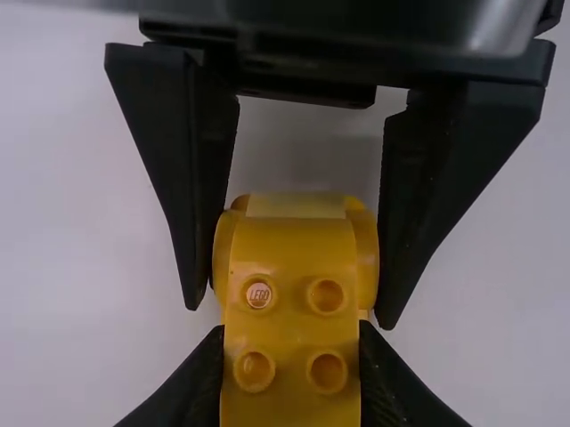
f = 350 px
> Which lies at the greater depth: the spot at pixel 394,130 or the spot at pixel 50,311?
The spot at pixel 50,311.
> What's the camera's distance to the spot at pixel 506,336? (in mm) Roughly is fine.
130 millimetres.
> I'm checking: the spot at pixel 71,138 further than 100 millimetres from the camera?
Yes.
> Find the distance between the spot at pixel 109,361 and the camera. (in mm) Roughly is fine.
141 millimetres.
> What distance separates the spot at pixel 436,390 from the spot at pixel 50,311? (in mm) Roughly is fine.
161 millimetres.
> camera distance: the spot at pixel 304,346 less than the spot at pixel 436,390?
Yes.
> How far is the spot at pixel 109,361 away from the spot at pixel 394,130? (in mm) Roughly is fine.
143 millimetres.
